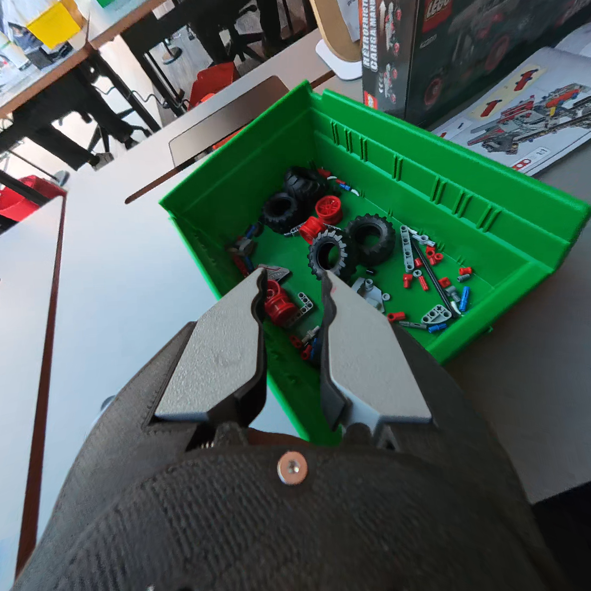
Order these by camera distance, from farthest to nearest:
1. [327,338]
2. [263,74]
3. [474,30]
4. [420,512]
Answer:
[263,74] > [474,30] > [327,338] > [420,512]

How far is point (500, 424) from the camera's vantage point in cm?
19.5

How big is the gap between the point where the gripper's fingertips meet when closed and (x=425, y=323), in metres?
0.148

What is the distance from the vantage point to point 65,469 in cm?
29.5

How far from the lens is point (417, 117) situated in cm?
30.6

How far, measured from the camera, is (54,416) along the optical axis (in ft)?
1.082

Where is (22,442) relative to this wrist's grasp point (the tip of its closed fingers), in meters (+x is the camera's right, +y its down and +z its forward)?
(-0.361, 0.210, 0.176)

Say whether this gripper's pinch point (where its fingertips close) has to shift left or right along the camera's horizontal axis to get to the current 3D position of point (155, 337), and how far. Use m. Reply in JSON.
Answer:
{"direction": "left", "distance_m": 0.186}

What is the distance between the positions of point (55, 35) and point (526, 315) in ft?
6.862

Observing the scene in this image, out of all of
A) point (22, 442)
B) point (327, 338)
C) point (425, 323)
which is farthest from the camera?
point (22, 442)

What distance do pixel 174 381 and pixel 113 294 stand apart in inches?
15.94

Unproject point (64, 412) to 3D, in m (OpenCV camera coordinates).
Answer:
(-0.306, 0.156, 0.328)

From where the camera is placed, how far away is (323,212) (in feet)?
0.987

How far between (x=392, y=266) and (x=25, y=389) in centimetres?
54.0

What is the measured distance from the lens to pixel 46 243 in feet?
1.668

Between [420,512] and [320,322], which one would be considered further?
[320,322]

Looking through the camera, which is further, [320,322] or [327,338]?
[320,322]

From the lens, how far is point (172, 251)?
0.385 metres

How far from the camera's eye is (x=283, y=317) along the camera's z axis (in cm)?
26.3

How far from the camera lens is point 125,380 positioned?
12.57 inches

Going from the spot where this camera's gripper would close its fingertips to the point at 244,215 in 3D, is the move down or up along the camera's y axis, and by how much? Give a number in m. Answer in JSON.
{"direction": "up", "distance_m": 0.093}

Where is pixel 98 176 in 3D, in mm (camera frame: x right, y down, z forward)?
(-436, -263, 550)

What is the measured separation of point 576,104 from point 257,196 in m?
0.361

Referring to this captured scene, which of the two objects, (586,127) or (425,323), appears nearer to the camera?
(425,323)

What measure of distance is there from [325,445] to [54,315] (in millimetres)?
499

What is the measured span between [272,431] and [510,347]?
0.226 m

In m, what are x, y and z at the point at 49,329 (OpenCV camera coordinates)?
(-0.400, 0.055, 0.403)
